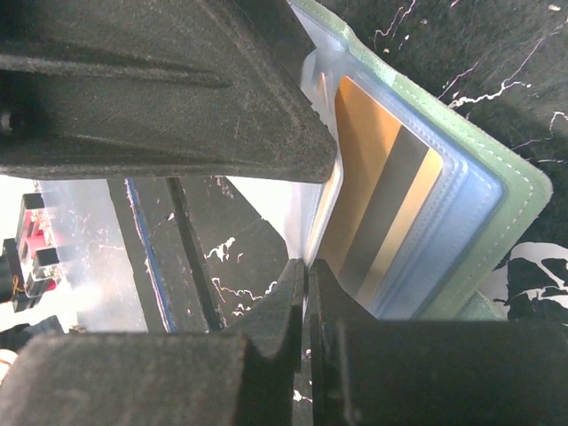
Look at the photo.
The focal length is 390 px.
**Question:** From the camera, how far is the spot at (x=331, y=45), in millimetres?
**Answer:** I'd say 136 mm.

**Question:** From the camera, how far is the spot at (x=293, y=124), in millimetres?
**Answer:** I'd say 93 mm.

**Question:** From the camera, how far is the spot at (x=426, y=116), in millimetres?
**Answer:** I'd say 110 mm.

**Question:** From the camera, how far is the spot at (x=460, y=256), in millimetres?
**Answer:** I'd say 111 mm.

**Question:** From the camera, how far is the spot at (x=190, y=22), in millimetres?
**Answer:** I'd say 80 mm.

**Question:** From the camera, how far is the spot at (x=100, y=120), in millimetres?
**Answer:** I'd say 91 mm.

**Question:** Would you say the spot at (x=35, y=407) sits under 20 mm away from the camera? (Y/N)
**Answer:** N

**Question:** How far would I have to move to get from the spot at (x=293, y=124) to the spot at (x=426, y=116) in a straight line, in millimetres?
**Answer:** Best guess: 44 mm.

